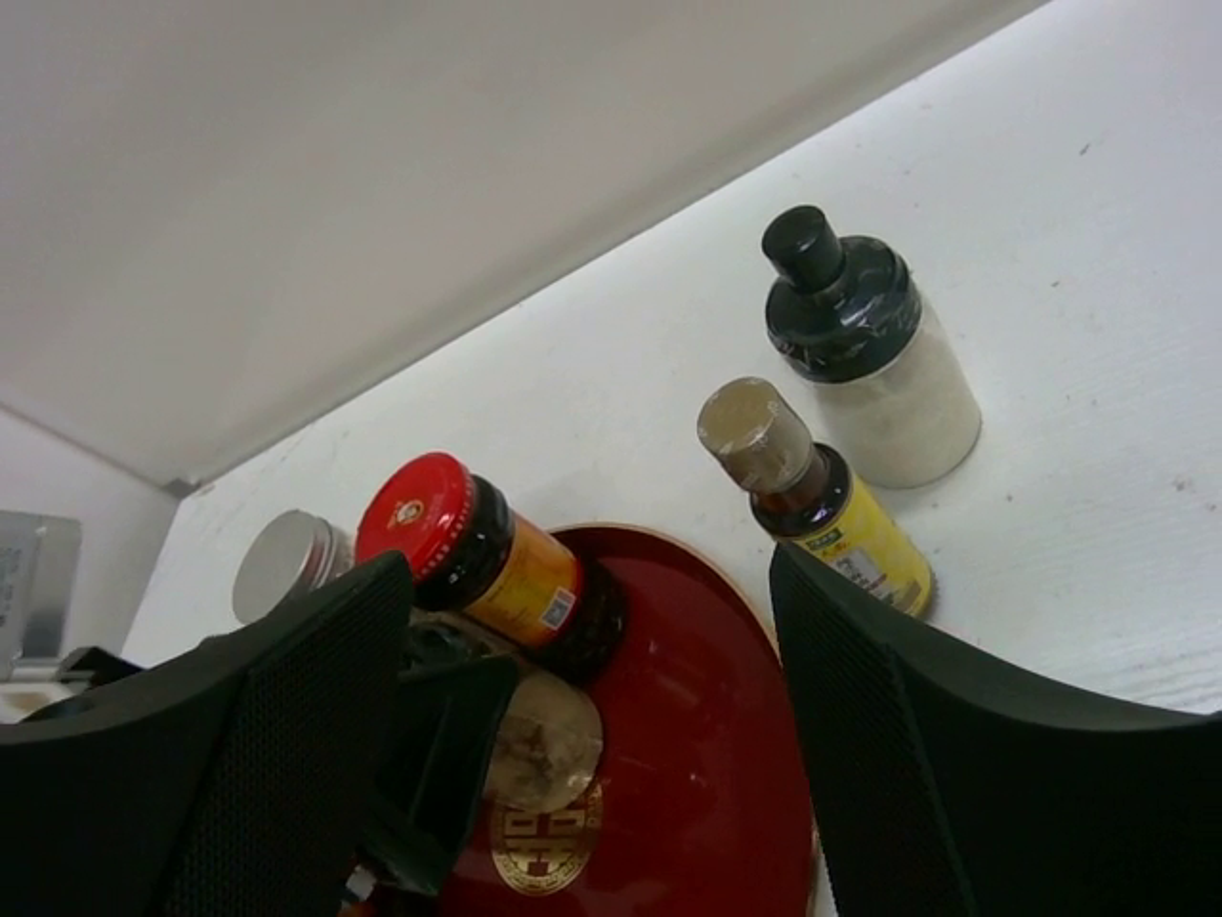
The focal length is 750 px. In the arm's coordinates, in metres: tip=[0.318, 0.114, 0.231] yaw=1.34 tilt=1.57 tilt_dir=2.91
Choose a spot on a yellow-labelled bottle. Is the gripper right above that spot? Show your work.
Yellow-labelled bottle: at (812, 501)
Spot straight below the gripper: (923, 806)
Offset right in the picture ≈ 0.017 m (as if seen from straight overhead; perspective puts the point's pixel left of the landing spot)
Offset up in the picture ≈ 0.069 m
Picture right, in the arm's axes = (cos(yaw), sin(yaw)) = (cos(1.34), sin(1.34)) = (0.229, 0.973)
Picture up, in the arm's axes = (-sin(yaw), cos(yaw)) = (-0.973, 0.229)
Move = offset right × picture right + offset up × picture up = 0.017 × (0.229, 0.973) + 0.069 × (-0.973, 0.229) = (-0.063, 0.032) m
Target = tip + move = (0.318, 0.114) + (-0.063, 0.032) = (0.255, 0.146) m
Distance to move = √((-0.063)² + 0.032²) = 0.071 m
Lined up (within 0.02 m)? 0.071 ≥ 0.02, so no
